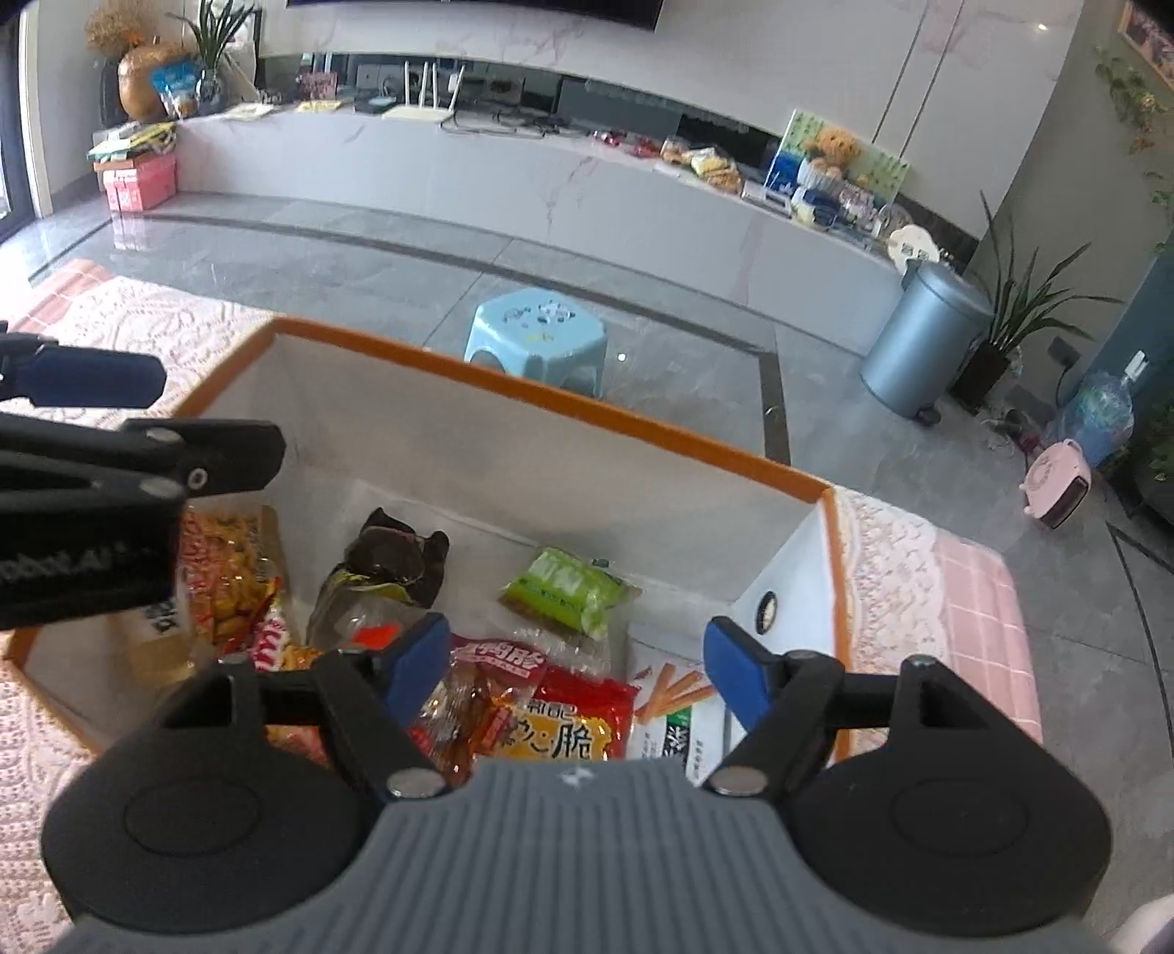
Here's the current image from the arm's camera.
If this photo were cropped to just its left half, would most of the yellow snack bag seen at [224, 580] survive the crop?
Yes.
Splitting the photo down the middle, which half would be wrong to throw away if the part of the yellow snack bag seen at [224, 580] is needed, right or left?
Left.
